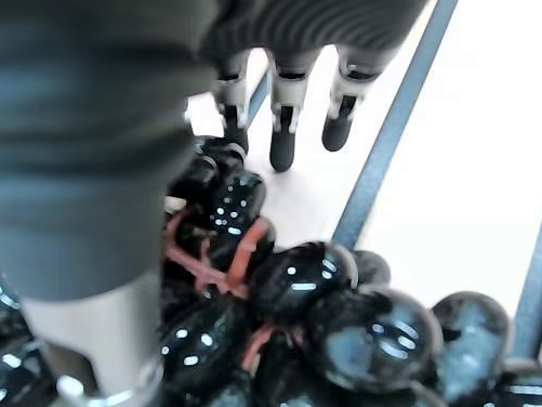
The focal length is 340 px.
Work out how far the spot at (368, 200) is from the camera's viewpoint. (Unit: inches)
7 inches
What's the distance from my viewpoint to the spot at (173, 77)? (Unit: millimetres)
52 millimetres
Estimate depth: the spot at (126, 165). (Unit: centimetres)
5 centimetres
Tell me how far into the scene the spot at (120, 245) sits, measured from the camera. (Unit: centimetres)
6 centimetres
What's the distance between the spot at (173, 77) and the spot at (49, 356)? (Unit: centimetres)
6 centimetres
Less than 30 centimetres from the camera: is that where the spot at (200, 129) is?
yes
